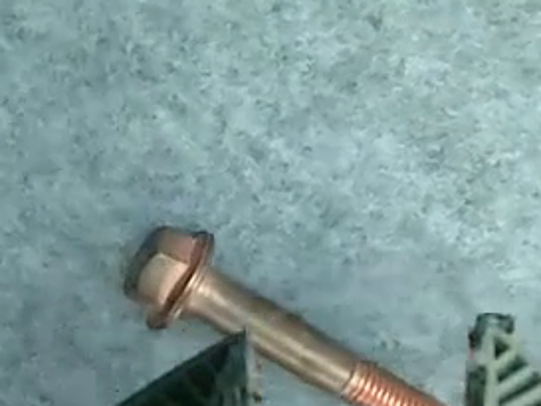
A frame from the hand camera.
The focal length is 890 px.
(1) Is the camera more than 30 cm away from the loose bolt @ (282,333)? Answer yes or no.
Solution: No.
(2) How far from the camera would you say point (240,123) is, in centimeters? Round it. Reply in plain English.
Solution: It's 16 cm away.
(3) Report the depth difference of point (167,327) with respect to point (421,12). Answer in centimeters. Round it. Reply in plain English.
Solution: Roughly 3 cm.
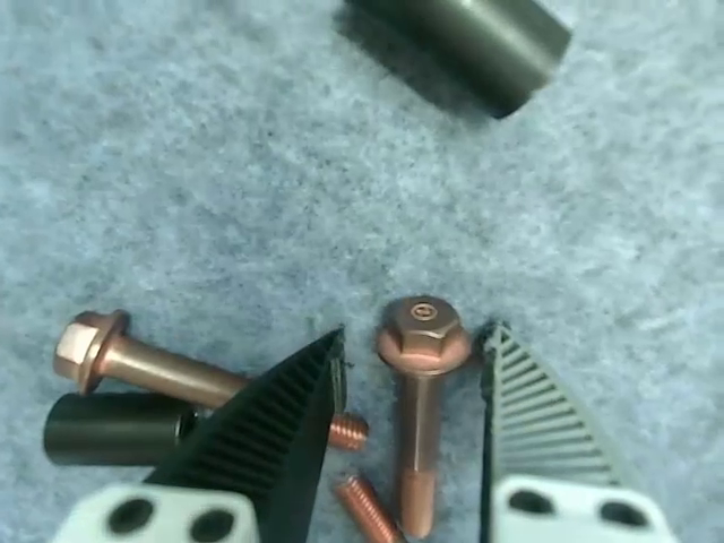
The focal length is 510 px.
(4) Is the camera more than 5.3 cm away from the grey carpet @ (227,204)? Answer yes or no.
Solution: Yes.
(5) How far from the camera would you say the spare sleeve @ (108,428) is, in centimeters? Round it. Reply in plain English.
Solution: It's 12 cm away.
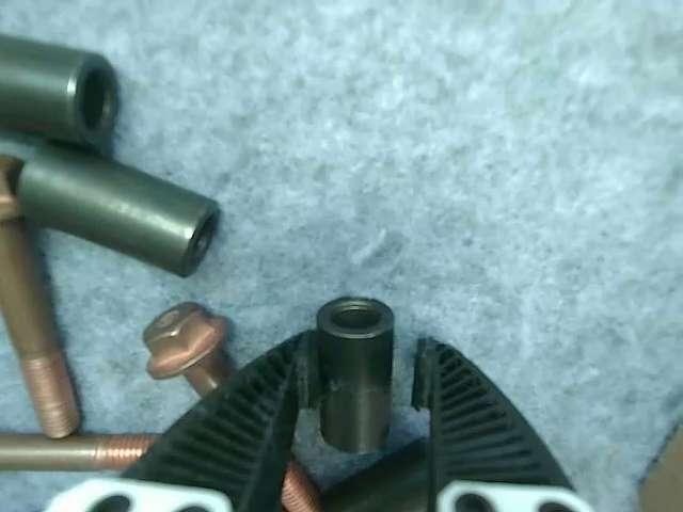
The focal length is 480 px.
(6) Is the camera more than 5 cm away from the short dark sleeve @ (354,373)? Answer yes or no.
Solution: Yes.
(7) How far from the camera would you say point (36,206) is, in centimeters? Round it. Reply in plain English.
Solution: It's 9 cm away.
